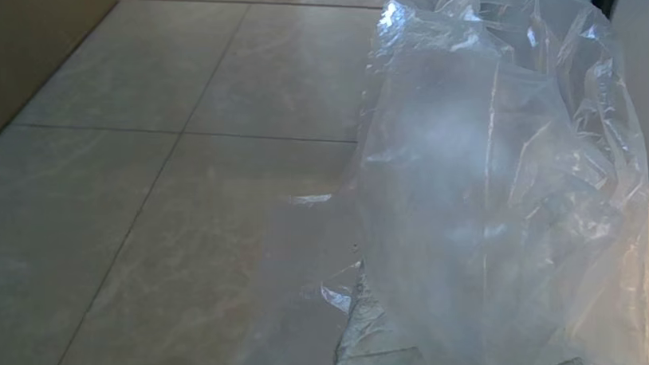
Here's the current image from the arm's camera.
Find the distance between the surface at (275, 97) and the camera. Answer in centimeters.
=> about 127.0 centimeters
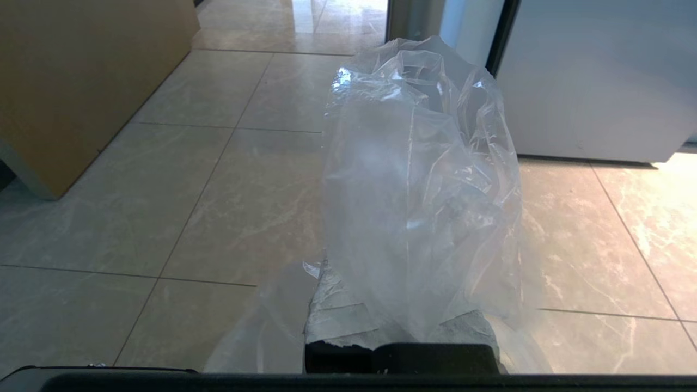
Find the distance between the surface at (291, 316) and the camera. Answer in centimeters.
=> about 77.5 centimeters
